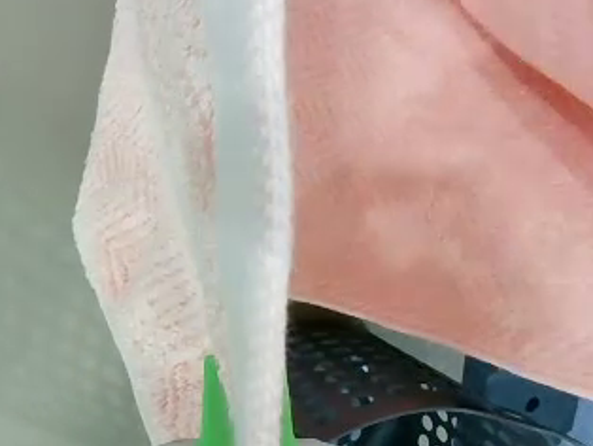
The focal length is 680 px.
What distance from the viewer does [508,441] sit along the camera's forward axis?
0.477 metres

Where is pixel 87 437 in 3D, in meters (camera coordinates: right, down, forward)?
(-0.168, 0.176, 0.524)

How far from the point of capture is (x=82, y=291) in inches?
19.38

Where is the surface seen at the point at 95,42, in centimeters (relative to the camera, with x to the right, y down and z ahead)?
(-13.9, -12.7, 45.3)

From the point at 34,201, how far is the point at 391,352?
28.7cm

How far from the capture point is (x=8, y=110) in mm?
444

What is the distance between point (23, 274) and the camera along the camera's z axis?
475 millimetres

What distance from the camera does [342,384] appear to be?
0.426m

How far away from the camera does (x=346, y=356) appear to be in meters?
0.485

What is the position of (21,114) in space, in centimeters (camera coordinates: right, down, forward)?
(-19.1, -7.7, 44.8)

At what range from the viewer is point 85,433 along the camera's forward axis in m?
0.522

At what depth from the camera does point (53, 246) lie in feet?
1.568

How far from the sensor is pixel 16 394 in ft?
1.623
